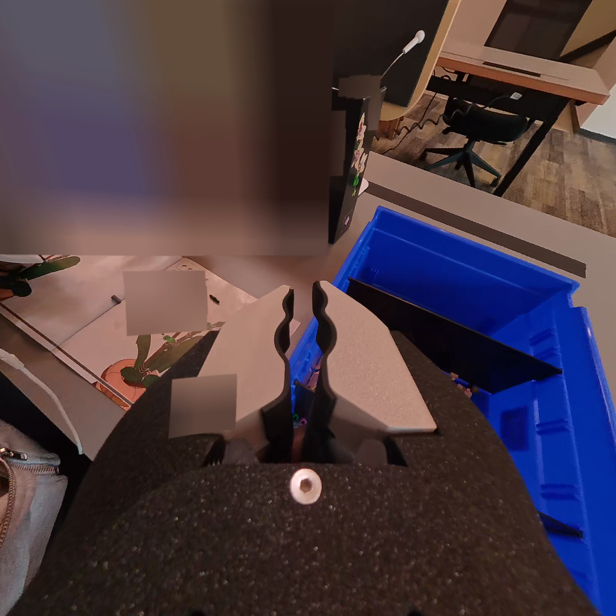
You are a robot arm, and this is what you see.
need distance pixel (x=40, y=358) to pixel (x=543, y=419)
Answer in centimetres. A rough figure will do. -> 47 centimetres
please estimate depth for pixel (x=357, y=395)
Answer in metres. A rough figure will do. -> 0.07 metres
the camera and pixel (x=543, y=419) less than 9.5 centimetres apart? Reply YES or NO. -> NO
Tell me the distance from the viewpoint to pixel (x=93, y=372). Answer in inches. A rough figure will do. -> 10 inches
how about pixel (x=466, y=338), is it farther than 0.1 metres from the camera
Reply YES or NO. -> YES
